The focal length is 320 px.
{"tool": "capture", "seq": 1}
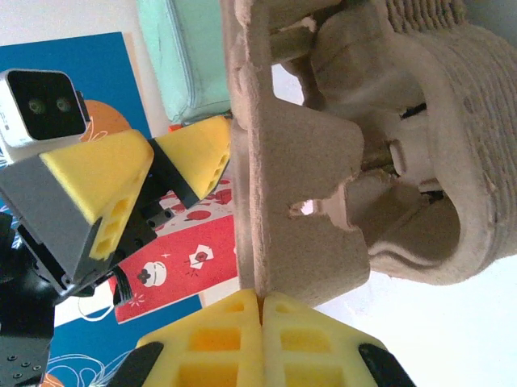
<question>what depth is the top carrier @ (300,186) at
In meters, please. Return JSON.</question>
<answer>{"value_m": 0.100}</answer>
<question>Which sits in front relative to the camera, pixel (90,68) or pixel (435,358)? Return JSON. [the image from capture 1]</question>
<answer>{"value": "pixel (435,358)"}</answer>
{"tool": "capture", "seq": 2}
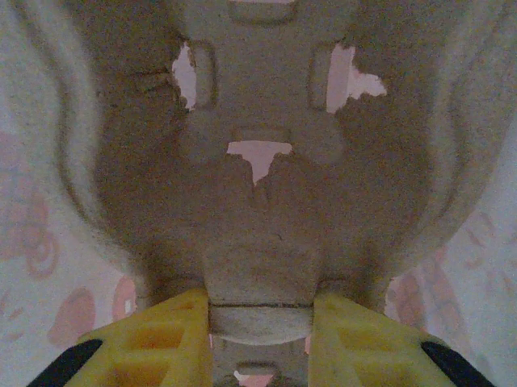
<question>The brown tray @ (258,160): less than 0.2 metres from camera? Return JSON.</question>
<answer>{"value": true}</answer>
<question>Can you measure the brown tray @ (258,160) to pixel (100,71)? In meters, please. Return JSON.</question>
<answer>{"value_m": 0.048}</answer>
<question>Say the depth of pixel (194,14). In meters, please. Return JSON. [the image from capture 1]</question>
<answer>{"value_m": 0.376}</answer>
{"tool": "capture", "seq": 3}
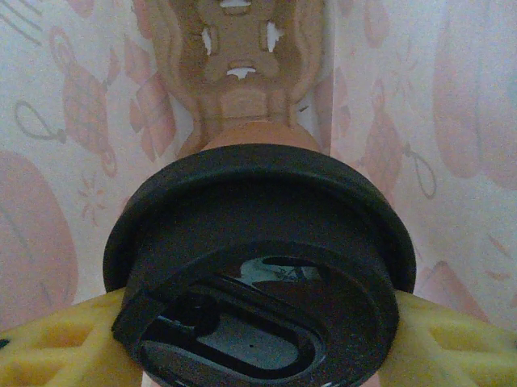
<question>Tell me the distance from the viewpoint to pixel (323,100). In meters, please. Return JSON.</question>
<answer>{"value_m": 0.216}</answer>
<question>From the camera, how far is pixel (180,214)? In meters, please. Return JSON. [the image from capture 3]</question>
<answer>{"value_m": 0.073}</answer>
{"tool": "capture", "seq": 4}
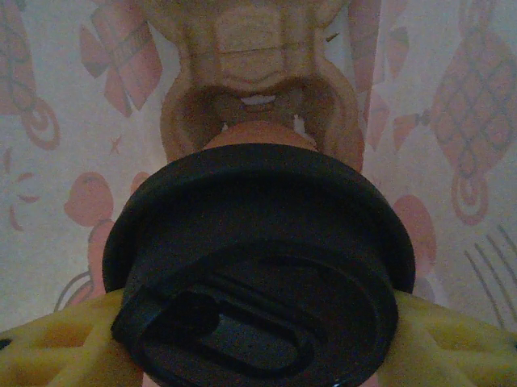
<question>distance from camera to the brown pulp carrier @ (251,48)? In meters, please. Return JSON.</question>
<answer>{"value_m": 0.153}</answer>
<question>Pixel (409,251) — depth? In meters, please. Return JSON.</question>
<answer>{"value_m": 0.083}</answer>
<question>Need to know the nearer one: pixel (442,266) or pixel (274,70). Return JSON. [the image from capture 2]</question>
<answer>{"value": "pixel (274,70)"}</answer>
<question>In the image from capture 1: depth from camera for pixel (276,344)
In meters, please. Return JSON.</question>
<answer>{"value_m": 0.063}</answer>
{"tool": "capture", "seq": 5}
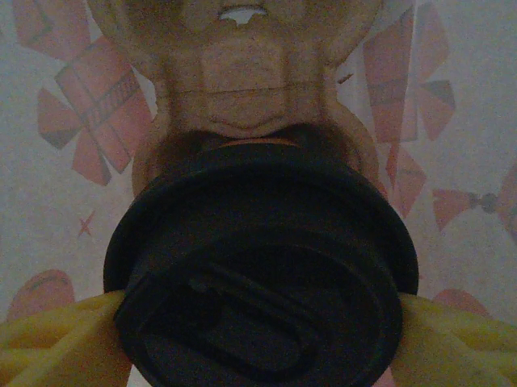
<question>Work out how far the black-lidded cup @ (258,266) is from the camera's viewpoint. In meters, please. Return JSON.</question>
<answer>{"value_m": 0.068}</answer>
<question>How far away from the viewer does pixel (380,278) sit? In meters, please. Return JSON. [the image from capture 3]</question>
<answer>{"value_m": 0.067}</answer>
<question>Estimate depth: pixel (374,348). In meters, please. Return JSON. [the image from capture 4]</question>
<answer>{"value_m": 0.078}</answer>
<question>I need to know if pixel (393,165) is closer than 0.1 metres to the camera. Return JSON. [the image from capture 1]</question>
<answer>{"value": false}</answer>
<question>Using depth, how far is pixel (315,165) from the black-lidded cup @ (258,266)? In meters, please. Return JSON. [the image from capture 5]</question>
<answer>{"value_m": 0.027}</answer>
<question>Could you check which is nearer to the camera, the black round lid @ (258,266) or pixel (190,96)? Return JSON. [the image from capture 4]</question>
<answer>{"value": "black round lid @ (258,266)"}</answer>
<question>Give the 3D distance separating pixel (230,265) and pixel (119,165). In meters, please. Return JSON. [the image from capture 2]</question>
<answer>{"value_m": 0.039}</answer>
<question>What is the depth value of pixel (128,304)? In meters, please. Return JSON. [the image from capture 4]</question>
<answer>{"value_m": 0.067}</answer>
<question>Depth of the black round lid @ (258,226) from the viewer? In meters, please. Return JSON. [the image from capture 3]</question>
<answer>{"value_m": 0.063}</answer>
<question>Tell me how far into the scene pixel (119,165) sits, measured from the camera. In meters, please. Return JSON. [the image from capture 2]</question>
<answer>{"value_m": 0.081}</answer>
